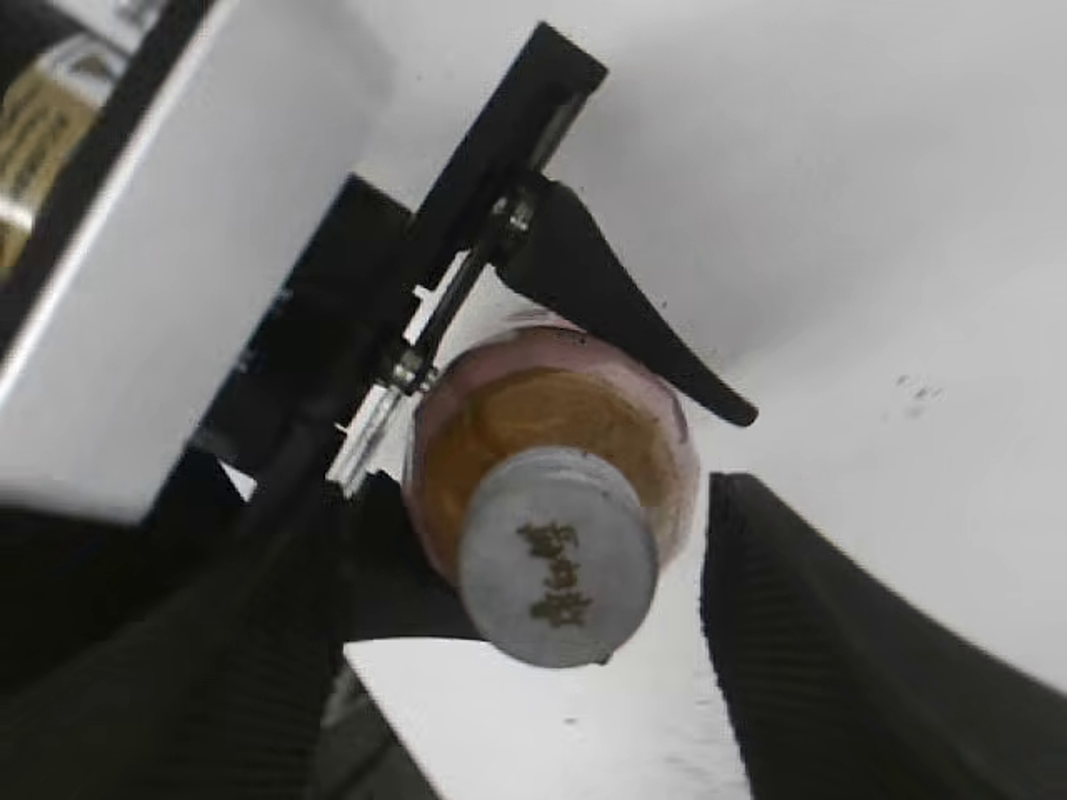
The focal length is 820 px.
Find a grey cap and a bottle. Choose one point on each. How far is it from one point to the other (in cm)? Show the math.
Grey cap: at (557, 550), depth ≈ 11.9 cm
Bottle: at (551, 475), depth ≈ 12.0 cm
Difference across the image ≈ 1.1 cm
Depth difference = 12.0 − 11.9 = 0.1 cm
Straight-line distance = √(difference across the image² + depth difference²) = √(1.1² + 0.1²) = 1.1 cm
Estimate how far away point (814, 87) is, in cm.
31.2
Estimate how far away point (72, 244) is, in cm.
9.0
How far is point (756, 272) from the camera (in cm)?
32.2
